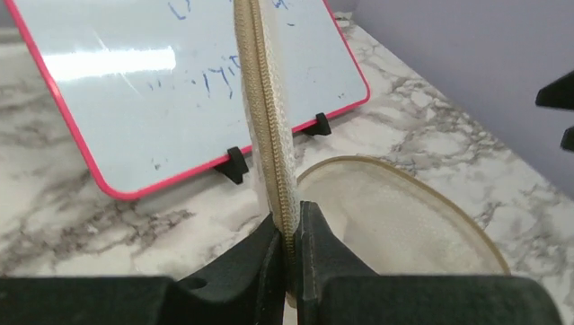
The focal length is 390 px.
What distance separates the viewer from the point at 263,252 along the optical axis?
3.70 inches

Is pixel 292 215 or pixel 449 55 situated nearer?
pixel 292 215

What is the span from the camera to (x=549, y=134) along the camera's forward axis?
648mm

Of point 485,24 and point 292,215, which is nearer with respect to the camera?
point 292,215

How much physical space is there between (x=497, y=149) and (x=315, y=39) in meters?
0.371

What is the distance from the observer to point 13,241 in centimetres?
33.6

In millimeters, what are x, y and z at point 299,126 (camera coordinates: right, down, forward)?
(17, -46, 495)

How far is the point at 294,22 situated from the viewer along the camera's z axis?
550mm

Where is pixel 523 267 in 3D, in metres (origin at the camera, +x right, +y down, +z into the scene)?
(0.300, 0.133, 0.472)

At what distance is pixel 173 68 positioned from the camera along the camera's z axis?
41.4 centimetres

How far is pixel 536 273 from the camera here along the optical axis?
471 mm

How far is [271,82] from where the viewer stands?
0.114 m

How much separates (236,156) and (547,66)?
556mm

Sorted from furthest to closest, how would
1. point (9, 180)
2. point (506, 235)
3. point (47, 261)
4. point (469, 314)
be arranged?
point (506, 235), point (9, 180), point (47, 261), point (469, 314)

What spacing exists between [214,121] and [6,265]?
0.216 m

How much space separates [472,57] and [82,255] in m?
0.707

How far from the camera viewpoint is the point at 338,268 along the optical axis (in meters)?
0.082

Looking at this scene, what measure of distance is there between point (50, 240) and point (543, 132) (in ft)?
2.411

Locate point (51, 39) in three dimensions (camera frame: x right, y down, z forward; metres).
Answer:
(-0.205, -0.107, 0.352)

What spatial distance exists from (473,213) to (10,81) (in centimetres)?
59.7

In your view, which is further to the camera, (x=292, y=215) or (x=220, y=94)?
(x=220, y=94)

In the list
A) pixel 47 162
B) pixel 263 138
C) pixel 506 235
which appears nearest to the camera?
pixel 263 138

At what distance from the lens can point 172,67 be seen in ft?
1.353
